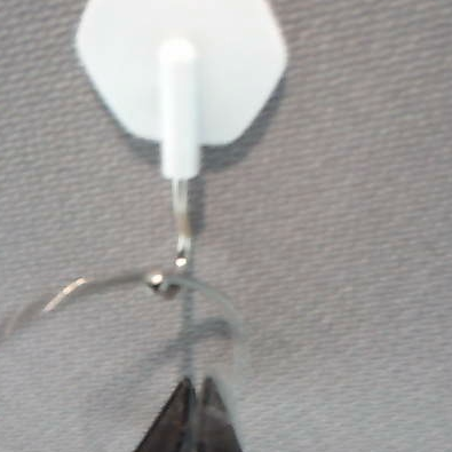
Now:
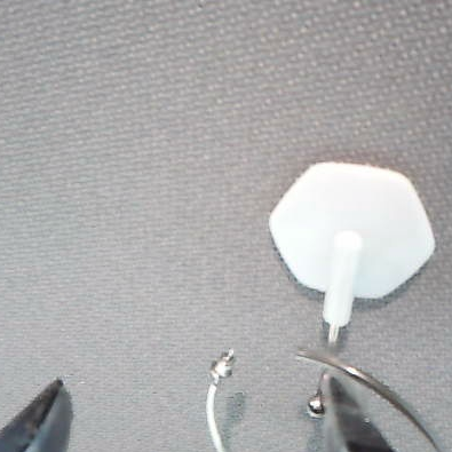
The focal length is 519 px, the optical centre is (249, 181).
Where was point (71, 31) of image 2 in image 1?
out of view
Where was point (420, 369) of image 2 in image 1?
[293, 244]
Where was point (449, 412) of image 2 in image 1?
[334, 300]
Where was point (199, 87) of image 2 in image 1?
out of view
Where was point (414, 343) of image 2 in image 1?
[282, 209]
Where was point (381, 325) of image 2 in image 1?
[240, 189]
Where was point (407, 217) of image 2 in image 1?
[248, 14]
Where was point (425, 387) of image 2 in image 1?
[302, 269]
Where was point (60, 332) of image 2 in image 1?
out of view
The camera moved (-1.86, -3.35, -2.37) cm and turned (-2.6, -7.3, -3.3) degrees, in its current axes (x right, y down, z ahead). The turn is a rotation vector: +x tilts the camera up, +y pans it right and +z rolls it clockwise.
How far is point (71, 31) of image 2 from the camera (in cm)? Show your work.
Match in image 1: out of view, so can't triangulate
Depth ≈ 9.7 cm
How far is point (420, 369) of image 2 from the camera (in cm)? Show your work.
Match in image 1: (293, 244)
Lens distortion: small
With the camera's turn undone = (293, 244) rotated by (2.6, 7.3, 3.3) degrees = (357, 226)
Disparity in y = 226 - 369 = -143 px
Pixels from centre = 226 - 181 = 45 px
Depth = (focal length × move down - pixels from centre × move ahead) / disparity = (519 × (-3.35) - 45 × (-2.37)) / (-143) = (-1738.65 - (-106.65)) / (-143) = -1632 / (-143) = 11.4 cm
